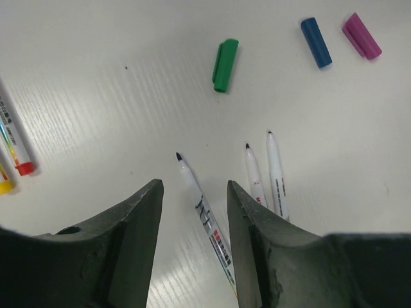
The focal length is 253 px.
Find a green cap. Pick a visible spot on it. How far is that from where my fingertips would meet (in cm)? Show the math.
Where the fingertips would meet: pixel (207, 187), depth ≈ 14.9 cm
Green cap: pixel (225, 64), depth ≈ 19.8 cm
Forward = object depth − fingertip depth = 19.8 − 14.9 = 4.9 cm
Right of the fingertips ≈ 1.5 cm
Down from the fingertips ≈ -9.0 cm
Straight-line distance = √(forward² + right² + down²) = √(4.9² + 1.5² + (-9.0)²) = 10.4 cm
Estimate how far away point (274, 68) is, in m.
0.211
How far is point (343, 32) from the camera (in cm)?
21.9
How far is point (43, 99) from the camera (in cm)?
18.8
